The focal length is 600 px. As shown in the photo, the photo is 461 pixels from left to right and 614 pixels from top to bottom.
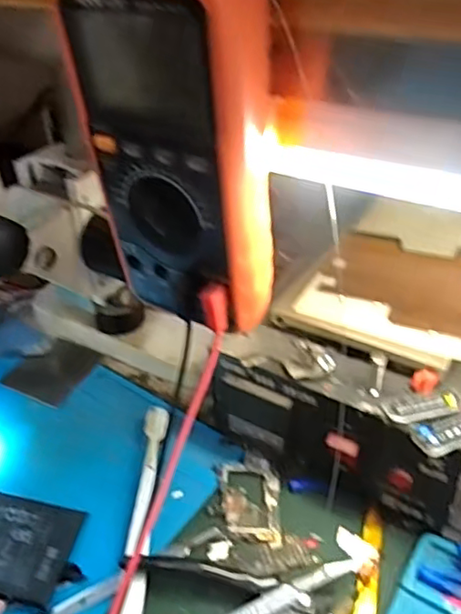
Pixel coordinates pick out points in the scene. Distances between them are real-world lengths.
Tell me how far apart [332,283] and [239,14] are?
216 mm

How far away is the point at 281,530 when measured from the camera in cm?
37.5

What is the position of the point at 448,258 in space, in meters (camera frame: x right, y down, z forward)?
(0.152, -0.034, 0.426)

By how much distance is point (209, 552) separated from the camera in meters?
0.365

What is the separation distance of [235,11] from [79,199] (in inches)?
8.15

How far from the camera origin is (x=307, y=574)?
0.346 metres

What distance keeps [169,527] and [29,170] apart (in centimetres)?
26.2

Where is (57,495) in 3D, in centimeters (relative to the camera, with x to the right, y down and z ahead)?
(-11.9, 12.9, 40.3)

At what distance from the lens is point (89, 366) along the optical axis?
496mm

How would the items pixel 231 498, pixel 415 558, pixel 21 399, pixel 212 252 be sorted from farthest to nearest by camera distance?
pixel 21 399 → pixel 231 498 → pixel 415 558 → pixel 212 252

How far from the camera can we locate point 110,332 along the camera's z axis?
1.653 feet

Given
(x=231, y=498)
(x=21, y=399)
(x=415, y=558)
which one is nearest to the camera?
(x=415, y=558)

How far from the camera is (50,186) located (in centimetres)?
42.5

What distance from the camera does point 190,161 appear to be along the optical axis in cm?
25.6

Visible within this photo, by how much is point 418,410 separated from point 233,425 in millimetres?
126

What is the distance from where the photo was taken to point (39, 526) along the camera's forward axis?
0.373 m

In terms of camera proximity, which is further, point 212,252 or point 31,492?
point 31,492

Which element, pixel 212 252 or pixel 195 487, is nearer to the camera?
pixel 212 252

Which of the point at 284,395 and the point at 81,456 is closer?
the point at 284,395

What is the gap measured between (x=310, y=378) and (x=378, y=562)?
0.381 feet

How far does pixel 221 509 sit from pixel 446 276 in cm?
21.6

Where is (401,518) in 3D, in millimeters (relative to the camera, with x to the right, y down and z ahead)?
(107, 133, 381)

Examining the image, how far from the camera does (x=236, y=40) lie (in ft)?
0.729
